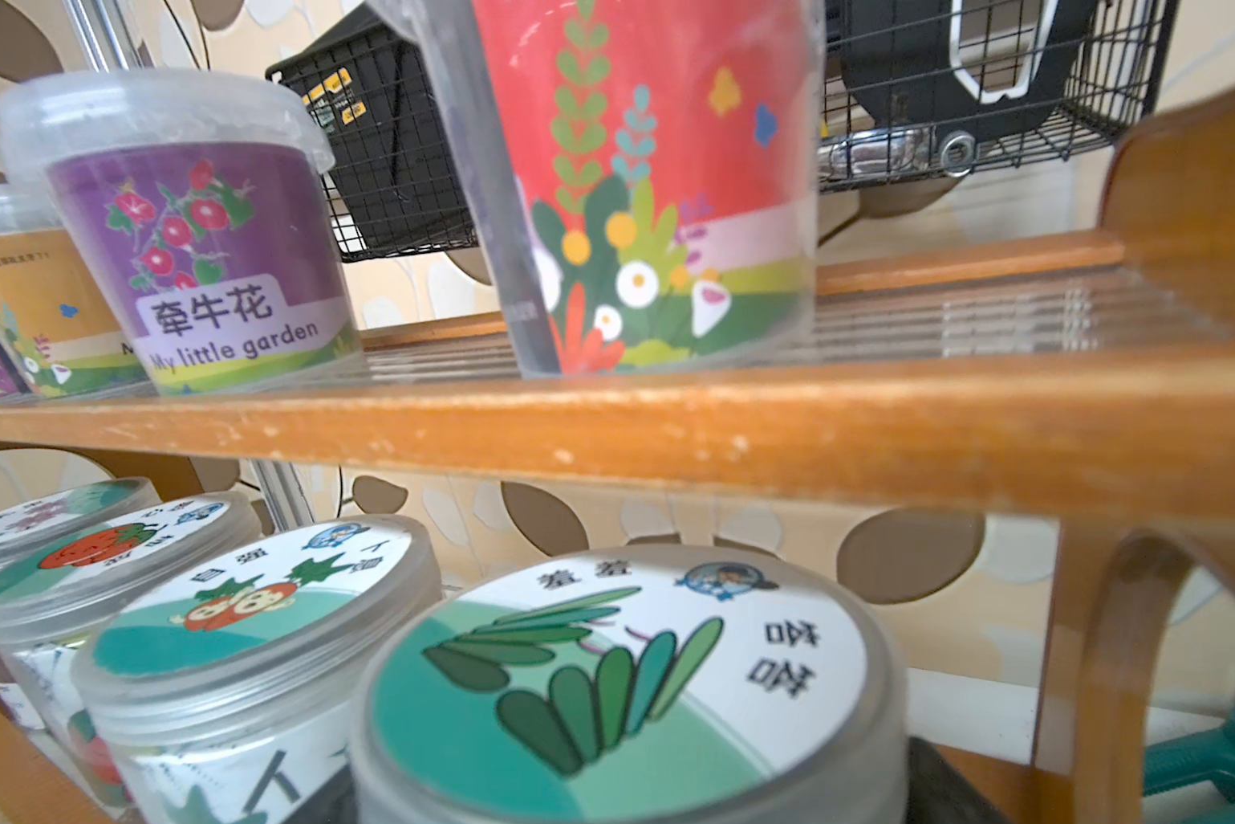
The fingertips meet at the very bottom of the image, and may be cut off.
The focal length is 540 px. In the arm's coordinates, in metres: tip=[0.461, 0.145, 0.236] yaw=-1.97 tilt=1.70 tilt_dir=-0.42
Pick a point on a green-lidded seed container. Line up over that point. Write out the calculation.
Green-lidded seed container: at (616, 676)
Spot straight below the gripper: (634, 778)
Error right in the image ≈ 0.004 m
Error up in the image ≈ -0.014 m (as if seen from straight overhead; perspective puts the point's pixel above the landing spot)
Image right, in the arm's axes = (cos(yaw), sin(yaw)) = (cos(-1.97), sin(-1.97)) = (-0.389, -0.921)
Image up, in the arm's axes = (-sin(yaw), cos(yaw)) = (0.921, -0.389)
Move = error right × image right + error up × image up = 0.004 × (-0.389, -0.921) + (-0.014) × (0.921, -0.389) = (-0.014, 0.002) m
Goal = tip + move = (0.461, 0.145) + (-0.014, 0.002) = (0.447, 0.147) m
Distance to move = √((-0.014)² + 0.002²) = 0.014 m
Lined up to begin with (within 0.02 m)? 0.014 < 0.02, so yes
